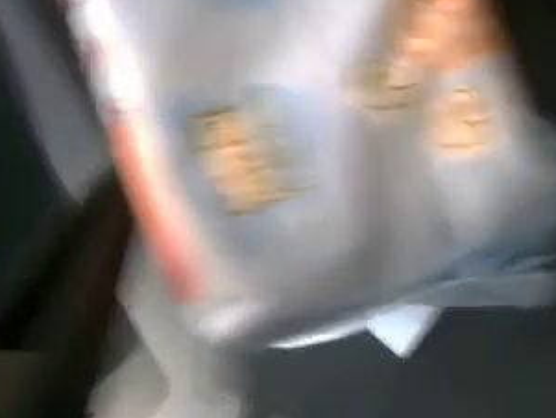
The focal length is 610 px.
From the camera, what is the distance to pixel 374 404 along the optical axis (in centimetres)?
17.6

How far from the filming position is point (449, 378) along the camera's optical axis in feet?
0.58

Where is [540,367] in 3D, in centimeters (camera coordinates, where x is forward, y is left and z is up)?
(17.6, -7.8, -4.7)

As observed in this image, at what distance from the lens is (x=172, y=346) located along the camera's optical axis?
0.18 metres

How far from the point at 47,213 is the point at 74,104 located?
3.7cm

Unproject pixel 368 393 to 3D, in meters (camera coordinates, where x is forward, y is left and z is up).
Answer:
(0.177, -0.027, -0.054)

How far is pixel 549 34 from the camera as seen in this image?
8.15 inches

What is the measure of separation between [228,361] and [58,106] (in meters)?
0.10

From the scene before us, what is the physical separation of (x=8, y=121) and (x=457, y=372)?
0.16 metres

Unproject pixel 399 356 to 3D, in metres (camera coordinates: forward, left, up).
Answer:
(0.179, -0.036, -0.044)

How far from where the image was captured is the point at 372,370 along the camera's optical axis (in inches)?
7.03

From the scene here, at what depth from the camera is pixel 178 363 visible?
0.596 feet

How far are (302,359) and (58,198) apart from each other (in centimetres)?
9.1

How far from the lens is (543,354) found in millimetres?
177

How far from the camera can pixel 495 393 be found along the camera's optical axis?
0.576 ft

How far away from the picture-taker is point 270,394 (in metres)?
0.18
